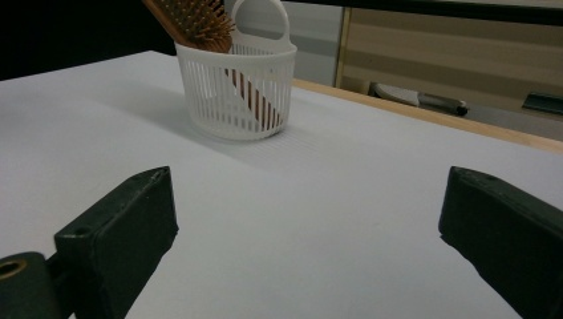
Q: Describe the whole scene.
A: A white slatted plastic basket stands on a white tabletop with a wooden hairbrush inside it. Two dark gripper jaws come in from the left and right edges. Behind the table are a light brown panel and part of what looks like a chair base.
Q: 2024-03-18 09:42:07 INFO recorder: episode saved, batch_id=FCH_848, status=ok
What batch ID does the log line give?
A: FCH_848
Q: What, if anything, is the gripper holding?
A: Nothing
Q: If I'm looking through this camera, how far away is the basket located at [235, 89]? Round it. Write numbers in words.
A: Twenty-nine centimetres
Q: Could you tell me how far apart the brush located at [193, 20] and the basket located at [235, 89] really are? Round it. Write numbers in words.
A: Nine centimetres
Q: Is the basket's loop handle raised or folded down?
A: The loop handle is raised.
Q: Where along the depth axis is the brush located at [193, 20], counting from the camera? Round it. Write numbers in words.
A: Thirty centimetres
